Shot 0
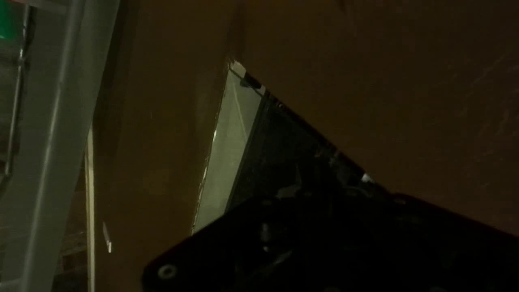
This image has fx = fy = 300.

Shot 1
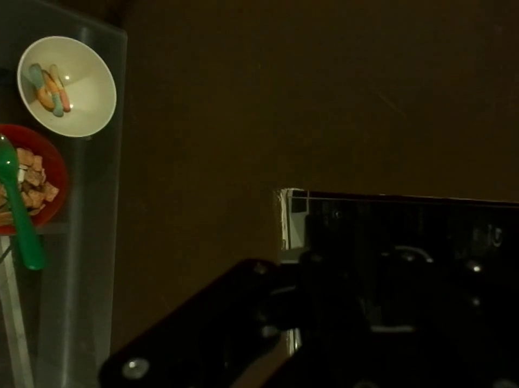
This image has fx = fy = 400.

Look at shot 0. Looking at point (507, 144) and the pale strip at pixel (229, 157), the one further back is the pale strip at pixel (229, 157).
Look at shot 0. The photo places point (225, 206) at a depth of 47 cm.
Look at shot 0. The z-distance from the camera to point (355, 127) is 23 cm.
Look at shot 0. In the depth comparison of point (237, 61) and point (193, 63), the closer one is point (237, 61).
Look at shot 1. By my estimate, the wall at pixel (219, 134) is 54 cm from the camera.
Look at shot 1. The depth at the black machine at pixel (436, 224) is 44 cm.
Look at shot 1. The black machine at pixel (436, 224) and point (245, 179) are 23 cm apart.
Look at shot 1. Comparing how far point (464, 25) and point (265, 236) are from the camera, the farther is point (265, 236).
